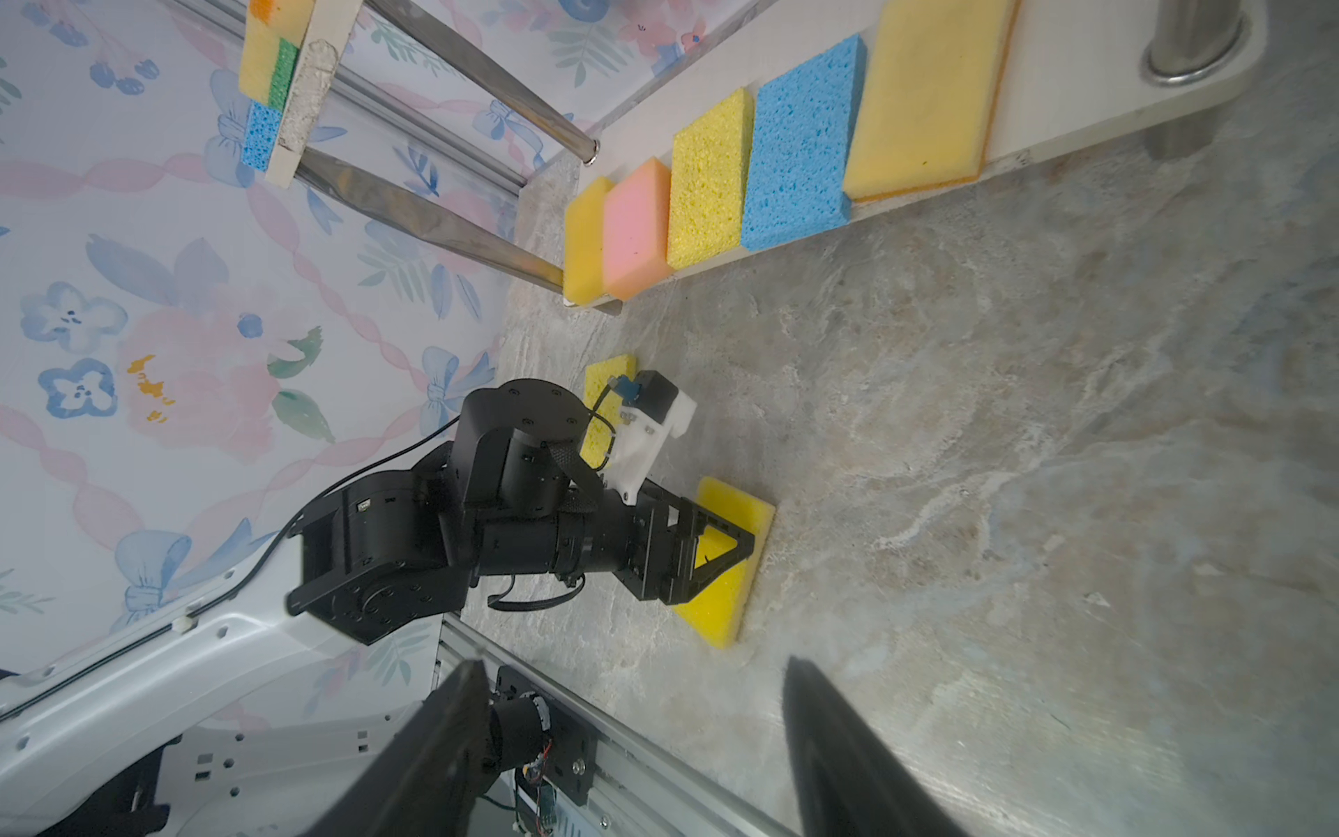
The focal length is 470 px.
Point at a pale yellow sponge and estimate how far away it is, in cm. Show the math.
Location: (708, 181)
Opposite edges: (703, 260), (715, 106)
Span in the image = sqrt((715 - 703)^2 + (260 - 106)^2) = 154 px
True span: about 12.7 cm
Distance = focal length * true span / span in the image = 470 * 12.7 / 154 = 38.8 cm
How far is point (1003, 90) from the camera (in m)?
0.256
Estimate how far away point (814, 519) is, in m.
0.360
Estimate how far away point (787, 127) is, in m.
0.340
